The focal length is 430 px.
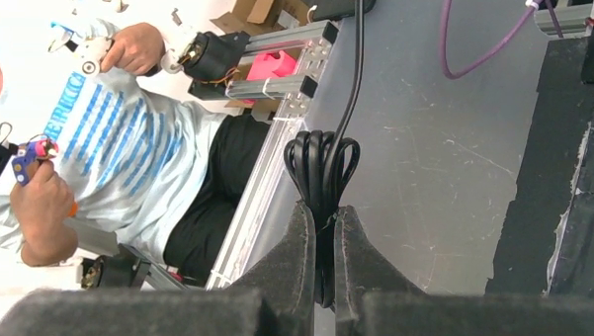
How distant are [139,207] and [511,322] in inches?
40.82

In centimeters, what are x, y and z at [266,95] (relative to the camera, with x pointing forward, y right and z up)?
(82.2, -5.7, 13.9)

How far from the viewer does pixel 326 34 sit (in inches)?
29.72

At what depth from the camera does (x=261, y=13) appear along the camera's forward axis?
2.018 m

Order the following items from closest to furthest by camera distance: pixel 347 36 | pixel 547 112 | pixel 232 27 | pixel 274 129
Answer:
1. pixel 547 112
2. pixel 347 36
3. pixel 274 129
4. pixel 232 27

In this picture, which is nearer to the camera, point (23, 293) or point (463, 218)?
point (463, 218)

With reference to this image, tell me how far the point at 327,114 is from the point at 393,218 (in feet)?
0.794

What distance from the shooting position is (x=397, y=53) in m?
0.622

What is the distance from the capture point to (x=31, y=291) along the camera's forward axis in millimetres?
834

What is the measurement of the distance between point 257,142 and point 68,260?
0.445 meters

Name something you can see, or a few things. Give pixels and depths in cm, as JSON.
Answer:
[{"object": "cardboard box", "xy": [265, 4], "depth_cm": 202.6}]

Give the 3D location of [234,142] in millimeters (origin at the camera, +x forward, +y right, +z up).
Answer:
(952, -134, 56)

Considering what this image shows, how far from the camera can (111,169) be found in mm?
957

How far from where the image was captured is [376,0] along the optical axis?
0.708m

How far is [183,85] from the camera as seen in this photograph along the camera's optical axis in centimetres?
117.2

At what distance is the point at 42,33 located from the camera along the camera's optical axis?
0.920m

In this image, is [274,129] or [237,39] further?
[237,39]

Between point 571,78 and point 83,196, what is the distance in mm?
927
